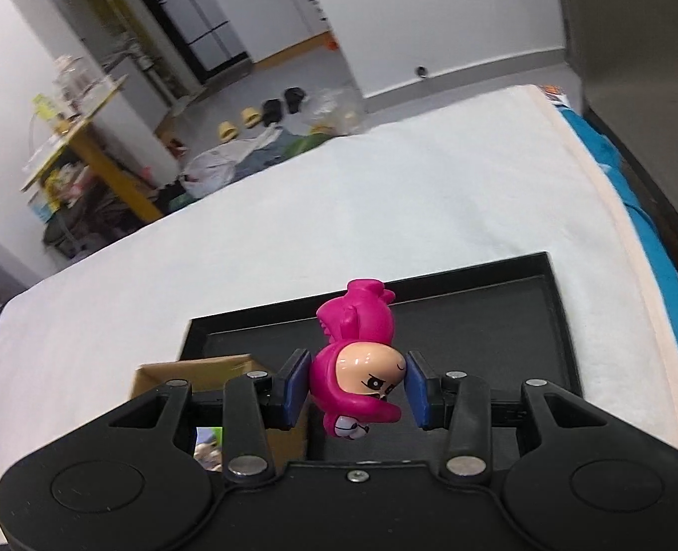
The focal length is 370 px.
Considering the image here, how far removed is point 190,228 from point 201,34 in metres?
2.83

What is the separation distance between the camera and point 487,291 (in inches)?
12.87

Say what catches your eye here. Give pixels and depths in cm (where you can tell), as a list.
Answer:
- tray (496, 324): 30.6 cm
- pink hooded figurine (360, 364): 11.9 cm
- grey chair (657, 90)

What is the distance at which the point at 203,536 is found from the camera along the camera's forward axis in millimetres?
41

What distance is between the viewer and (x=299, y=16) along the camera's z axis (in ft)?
6.69

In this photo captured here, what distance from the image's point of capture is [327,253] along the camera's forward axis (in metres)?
0.45

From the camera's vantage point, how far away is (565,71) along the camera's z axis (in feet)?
3.73

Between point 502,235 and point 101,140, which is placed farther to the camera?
point 101,140

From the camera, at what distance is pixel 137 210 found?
4.204ft

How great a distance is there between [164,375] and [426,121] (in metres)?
0.48

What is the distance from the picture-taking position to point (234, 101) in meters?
2.19

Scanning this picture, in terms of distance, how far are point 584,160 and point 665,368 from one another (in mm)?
252

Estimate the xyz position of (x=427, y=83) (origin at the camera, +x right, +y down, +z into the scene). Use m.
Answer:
(0.348, -0.778, 1.323)

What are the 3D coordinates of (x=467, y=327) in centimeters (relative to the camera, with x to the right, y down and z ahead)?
(11.5, 4.7, 31.7)

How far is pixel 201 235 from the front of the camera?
1.954ft

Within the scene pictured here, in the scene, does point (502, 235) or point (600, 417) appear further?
point (502, 235)

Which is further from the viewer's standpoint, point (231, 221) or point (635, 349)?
point (231, 221)

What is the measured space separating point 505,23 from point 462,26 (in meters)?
0.18
